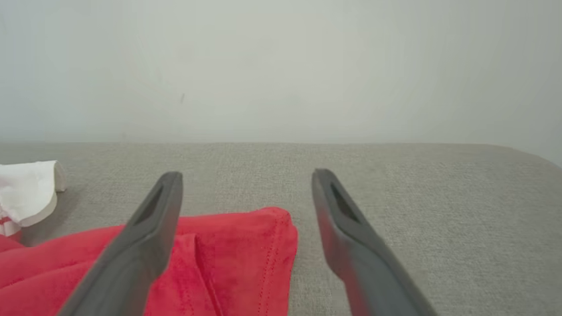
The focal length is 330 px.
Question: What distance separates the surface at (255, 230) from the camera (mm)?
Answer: 220 mm

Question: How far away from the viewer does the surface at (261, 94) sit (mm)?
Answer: 529 mm

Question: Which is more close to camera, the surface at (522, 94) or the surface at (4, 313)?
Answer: the surface at (4, 313)

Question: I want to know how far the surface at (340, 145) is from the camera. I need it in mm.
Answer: 402 mm

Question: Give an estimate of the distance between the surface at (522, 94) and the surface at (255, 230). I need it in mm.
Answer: 507 mm

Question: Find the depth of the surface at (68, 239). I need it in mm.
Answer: 186 mm

